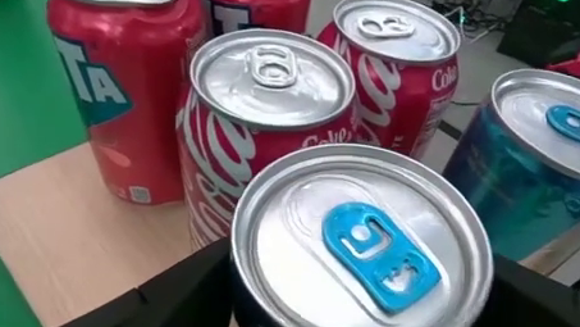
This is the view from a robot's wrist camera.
[request] For pixel (567,212) and the shelf board at (59,248), which is farther from the camera?
[reply] shelf board at (59,248)
[request] Which is further into the scene, pixel (119,31) or pixel (461,269)?
[reply] pixel (119,31)
[request] Guess how far pixel (351,57) is from the lens. (in cm) Leave out the unit.
[reply] 16.3
[request] Range to pixel (26,16)? (in cm) Leave out the unit.
[reply] 46.2
[request] how far away is pixel (489,187) from the camera in this shot
(in cm) Leave out the unit.
[reply] 12.5
[request] Calculate the distance from pixel (461,269) to the shelf board at (59,248). (in cm) Leave out the unit.
[reply] 20.6
[request] Give me the range from the camera to pixel (469,281). (in cm) Leave out the unit.
[reply] 8.0
